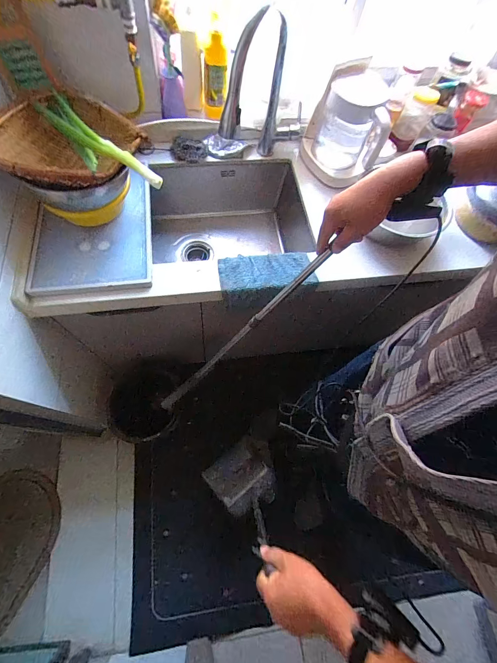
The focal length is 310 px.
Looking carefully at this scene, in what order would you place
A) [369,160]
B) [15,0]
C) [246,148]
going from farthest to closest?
[246,148] → [369,160] → [15,0]

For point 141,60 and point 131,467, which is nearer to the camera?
point 141,60

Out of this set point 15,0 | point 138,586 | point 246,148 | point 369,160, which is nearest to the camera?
point 15,0

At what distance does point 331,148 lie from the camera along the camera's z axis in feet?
2.83

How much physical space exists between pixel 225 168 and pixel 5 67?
0.55 metres

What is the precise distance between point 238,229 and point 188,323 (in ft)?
1.35

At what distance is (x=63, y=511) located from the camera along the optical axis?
3.937 ft

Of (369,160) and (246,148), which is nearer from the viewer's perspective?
(369,160)

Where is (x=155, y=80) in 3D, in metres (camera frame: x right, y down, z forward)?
(-0.238, -0.641, 0.716)

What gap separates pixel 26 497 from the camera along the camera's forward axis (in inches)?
45.95

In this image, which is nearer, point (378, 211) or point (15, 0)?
point (378, 211)

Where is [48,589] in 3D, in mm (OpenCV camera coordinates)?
(-695, 880, 1097)

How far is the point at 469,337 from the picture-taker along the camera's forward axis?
10.93 inches

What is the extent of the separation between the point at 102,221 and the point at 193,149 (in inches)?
13.81

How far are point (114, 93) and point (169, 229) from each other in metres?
0.41

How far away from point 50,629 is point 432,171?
1.61 meters

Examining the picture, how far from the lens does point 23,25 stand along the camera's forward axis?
0.56 meters

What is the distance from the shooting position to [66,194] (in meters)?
0.58

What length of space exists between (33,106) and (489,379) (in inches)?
35.32

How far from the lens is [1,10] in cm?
53.4

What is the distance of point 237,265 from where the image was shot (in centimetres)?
74.3

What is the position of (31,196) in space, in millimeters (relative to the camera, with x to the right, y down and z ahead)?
(-470, -295, 613)

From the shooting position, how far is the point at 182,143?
2.696 ft
